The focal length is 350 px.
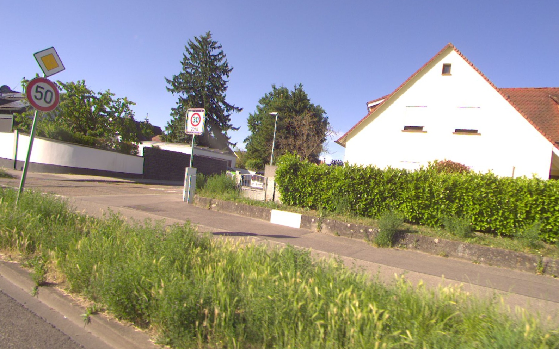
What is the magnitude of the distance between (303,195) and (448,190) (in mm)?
3900

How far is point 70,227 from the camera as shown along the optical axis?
19.2ft

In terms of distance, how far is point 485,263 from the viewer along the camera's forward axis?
22.8 ft

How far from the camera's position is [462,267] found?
21.5 feet

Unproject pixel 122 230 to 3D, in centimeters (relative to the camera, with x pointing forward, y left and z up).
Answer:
(590, 259, -90)

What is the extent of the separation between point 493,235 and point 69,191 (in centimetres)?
1325

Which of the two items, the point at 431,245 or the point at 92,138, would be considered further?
the point at 92,138

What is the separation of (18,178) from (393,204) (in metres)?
16.3

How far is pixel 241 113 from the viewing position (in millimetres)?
58168

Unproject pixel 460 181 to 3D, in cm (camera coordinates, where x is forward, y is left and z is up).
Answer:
(821, -439, -17)

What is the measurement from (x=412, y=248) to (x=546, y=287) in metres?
2.64

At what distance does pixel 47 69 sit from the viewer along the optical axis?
6659mm

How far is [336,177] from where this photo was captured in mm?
9685

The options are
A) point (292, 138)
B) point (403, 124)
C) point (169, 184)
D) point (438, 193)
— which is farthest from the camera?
point (292, 138)

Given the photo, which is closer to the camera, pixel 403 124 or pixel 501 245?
pixel 501 245

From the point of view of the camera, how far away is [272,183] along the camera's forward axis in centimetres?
1102

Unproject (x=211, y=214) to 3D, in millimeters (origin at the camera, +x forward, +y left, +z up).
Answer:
(10118, 1957, -1134)

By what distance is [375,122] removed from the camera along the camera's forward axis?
17.2 meters

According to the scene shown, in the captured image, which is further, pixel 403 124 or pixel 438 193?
pixel 403 124

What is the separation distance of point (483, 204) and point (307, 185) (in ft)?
14.9

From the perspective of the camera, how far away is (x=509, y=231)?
766cm

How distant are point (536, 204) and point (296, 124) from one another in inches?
1341

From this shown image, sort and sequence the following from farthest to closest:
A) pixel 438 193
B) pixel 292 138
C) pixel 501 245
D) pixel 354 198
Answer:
pixel 292 138 > pixel 354 198 > pixel 438 193 > pixel 501 245
